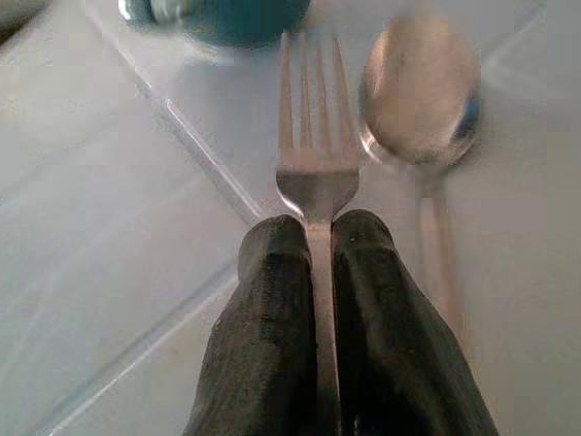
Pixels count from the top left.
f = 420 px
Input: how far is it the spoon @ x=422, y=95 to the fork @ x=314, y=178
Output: around 44 millimeters
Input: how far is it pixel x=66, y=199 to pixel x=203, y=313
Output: around 81 millimeters
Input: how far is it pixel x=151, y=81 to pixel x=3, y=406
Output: around 142 millimeters
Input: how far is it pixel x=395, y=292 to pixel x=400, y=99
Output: around 79 millimeters
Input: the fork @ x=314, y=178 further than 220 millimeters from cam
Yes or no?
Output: no
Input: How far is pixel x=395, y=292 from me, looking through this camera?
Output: around 66 millimeters
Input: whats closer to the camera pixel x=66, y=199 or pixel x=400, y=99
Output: pixel x=400, y=99
